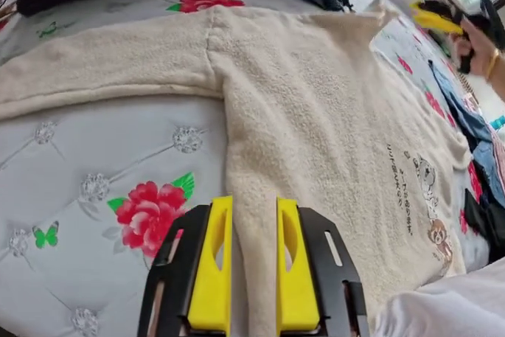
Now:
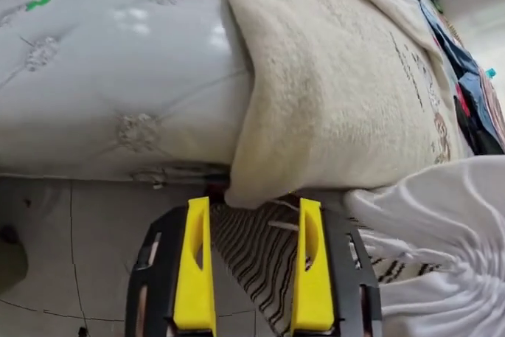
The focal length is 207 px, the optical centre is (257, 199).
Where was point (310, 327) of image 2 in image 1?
on the gripper
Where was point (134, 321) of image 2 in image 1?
on the gripper
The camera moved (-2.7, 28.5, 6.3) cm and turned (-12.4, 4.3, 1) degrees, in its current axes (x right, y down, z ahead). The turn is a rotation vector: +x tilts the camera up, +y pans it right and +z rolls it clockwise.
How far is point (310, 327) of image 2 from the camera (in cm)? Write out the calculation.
Match in image 1: it moves with the camera, so can't triangulate
Depth ≈ 6.2 cm
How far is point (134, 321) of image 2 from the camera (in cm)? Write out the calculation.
Match in image 1: it moves with the camera, so can't triangulate
Depth ≈ 5.8 cm
